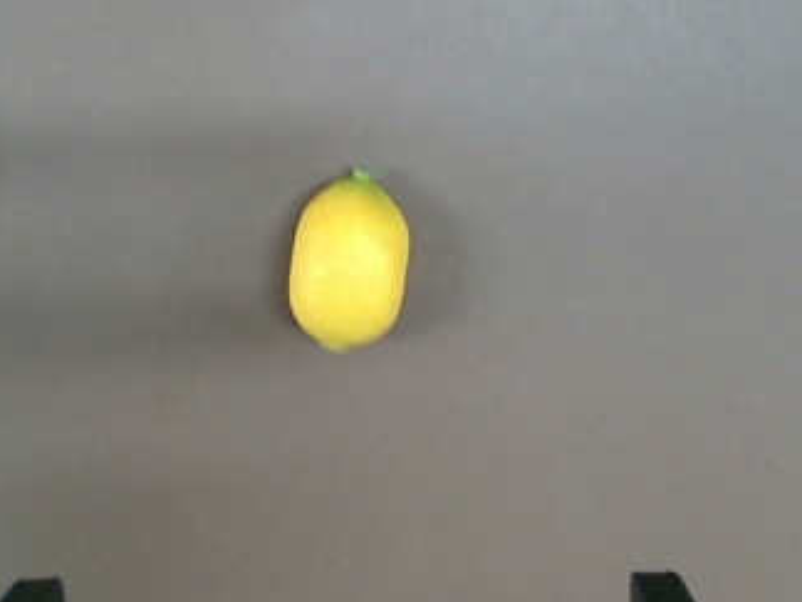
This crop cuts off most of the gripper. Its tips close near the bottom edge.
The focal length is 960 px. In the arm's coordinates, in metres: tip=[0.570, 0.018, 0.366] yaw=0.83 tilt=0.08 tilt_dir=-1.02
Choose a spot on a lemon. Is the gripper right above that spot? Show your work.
Lemon: at (350, 246)
Spot straight below the gripper: (400, 236)
Gap right in the picture ≈ -0.025 m
Gap up in the picture ≈ -0.002 m
Picture right, in the arm's axes = (cos(yaw), sin(yaw)) = (cos(0.83), sin(0.83)) = (0.675, 0.738)
Picture up, in the arm's axes = (-sin(yaw), cos(yaw)) = (-0.738, 0.675)
Move = gap right · picture right + gap up · picture up = -0.025 · (0.675, 0.738) + (-0.002) · (-0.738, 0.675) = (-0.015, -0.020) m
Goal = tip + move = (0.570, 0.018) + (-0.015, -0.020) = (0.555, -0.002) m
Length of the move = √((-0.015)² + (-0.020)²) = 0.025 m
Lined up (within 0.02 m)? 0.025 ≥ 0.02, so no
